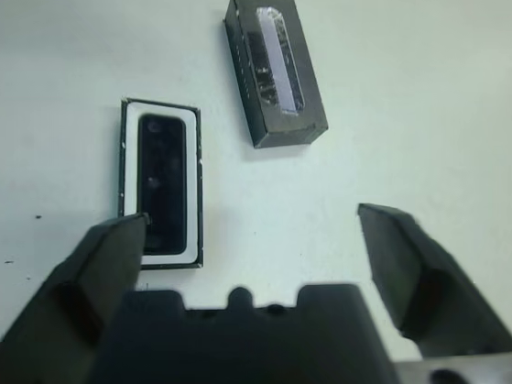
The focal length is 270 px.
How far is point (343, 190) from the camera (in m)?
0.23
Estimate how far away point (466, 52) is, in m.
0.32
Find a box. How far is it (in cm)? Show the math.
Location: (130, 173)
Edges: (159, 101), (161, 267)
Apparent size = √((161 − 159)² + (267 − 101)²) = 166 px
Real size ≈ 10.5 cm
Depth = focal length × real size / apparent size = 270 × 10.5 / 166 = 17.1 cm
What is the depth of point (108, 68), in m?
0.19
